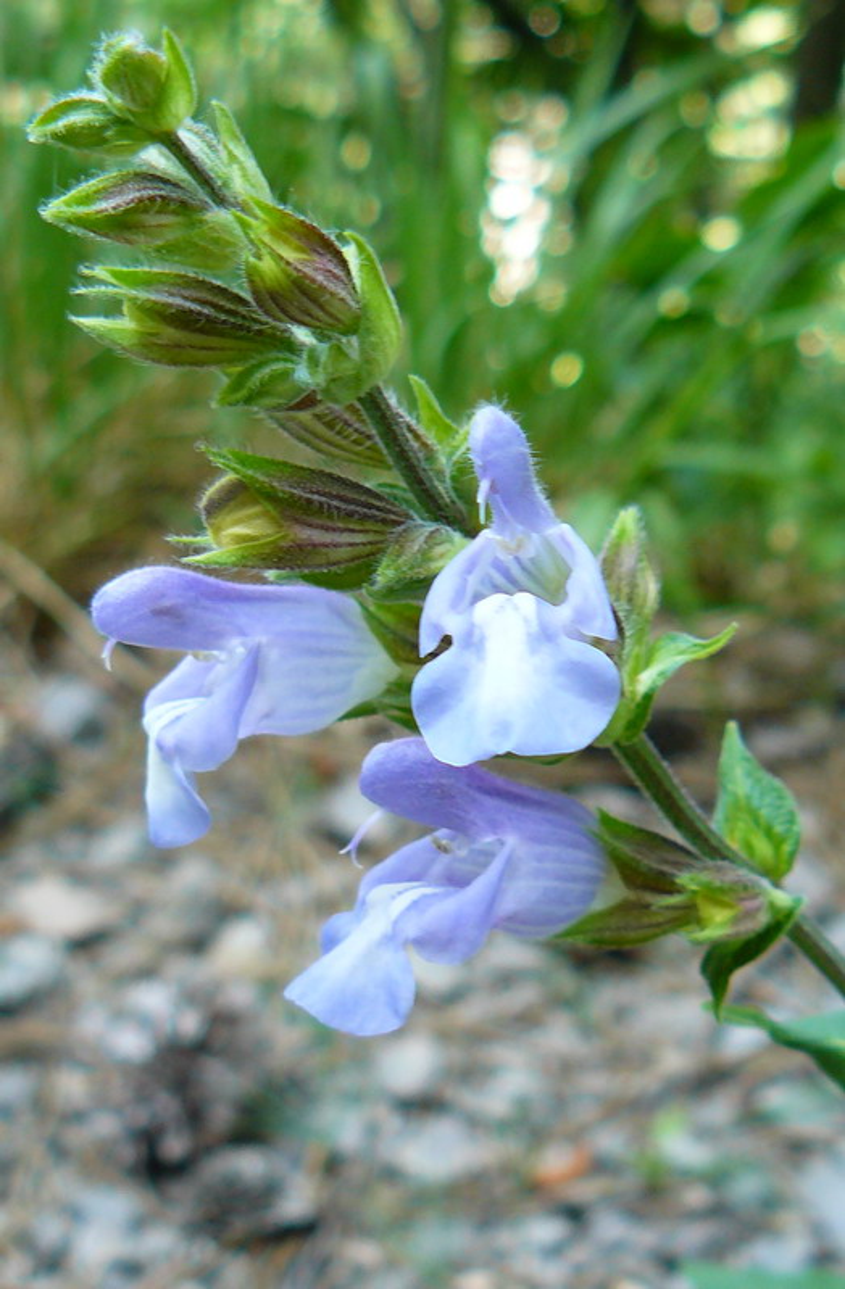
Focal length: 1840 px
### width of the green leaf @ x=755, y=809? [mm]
About 6 millimeters

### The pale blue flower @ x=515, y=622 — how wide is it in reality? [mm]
About 12 millimeters

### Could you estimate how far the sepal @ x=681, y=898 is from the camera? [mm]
About 130 millimeters

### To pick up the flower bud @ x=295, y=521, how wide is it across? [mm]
About 7 millimeters

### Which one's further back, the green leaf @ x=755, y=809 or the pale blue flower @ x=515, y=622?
The green leaf

